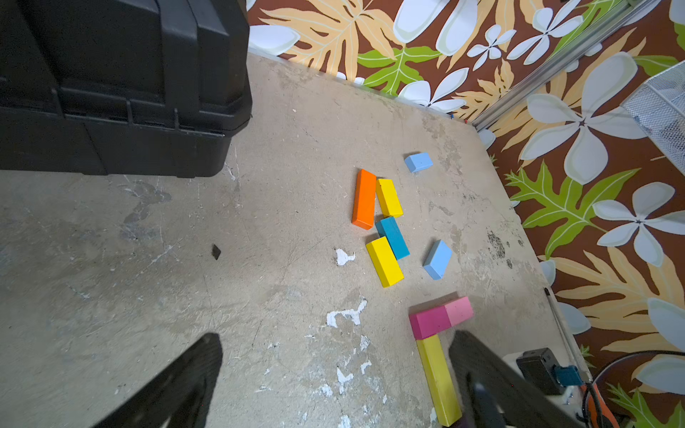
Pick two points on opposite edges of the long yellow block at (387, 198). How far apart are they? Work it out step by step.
True span ≈ 6.1 cm
Endpoints: (381, 179), (394, 216)
Span in pixels = √((394 − 381)² + (216 − 179)²) = 39 px
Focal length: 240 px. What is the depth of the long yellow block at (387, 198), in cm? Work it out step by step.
Distance = focal length × true span ÷ span in pixels = 240 × 6.1 ÷ 39 = 37.5 cm
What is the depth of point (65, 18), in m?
0.117
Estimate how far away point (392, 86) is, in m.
0.570
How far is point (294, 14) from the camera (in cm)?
39.1
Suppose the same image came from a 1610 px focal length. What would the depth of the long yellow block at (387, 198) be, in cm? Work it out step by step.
Distance = focal length × true span ÷ span in pixels = 1610 × 6.1 ÷ 39 = 251.8 cm
